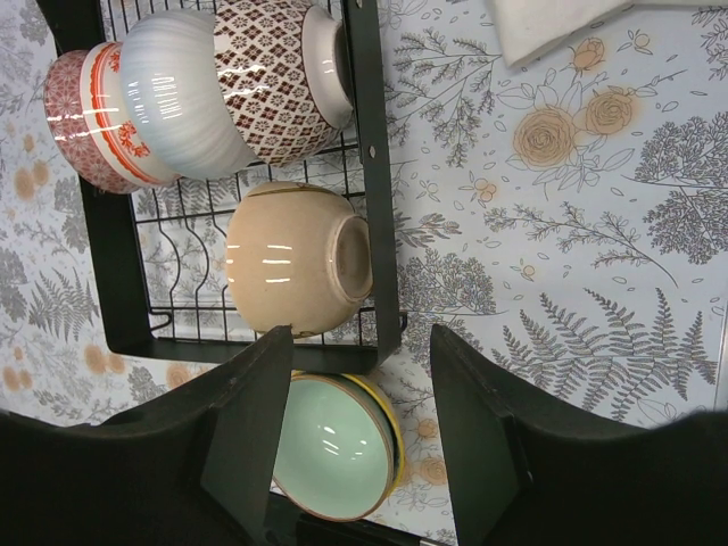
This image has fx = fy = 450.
**Question:** Identify the one closer to the camera: the spot at pixel column 337, row 33 or the spot at pixel column 163, row 528.
**Answer:** The spot at pixel column 163, row 528.

**Question:** Identify the one closer to the camera: the spot at pixel column 360, row 503 or the spot at pixel column 698, row 441.
**Answer:** The spot at pixel column 698, row 441.

**Question:** Identify the one closer to the camera: the spot at pixel column 236, row 157 or the spot at pixel column 151, row 407.
**Answer:** The spot at pixel column 151, row 407.

**Question:** What's the distance to the spot at pixel column 234, row 416 from the camera position?
**Answer:** ~8.5 cm.

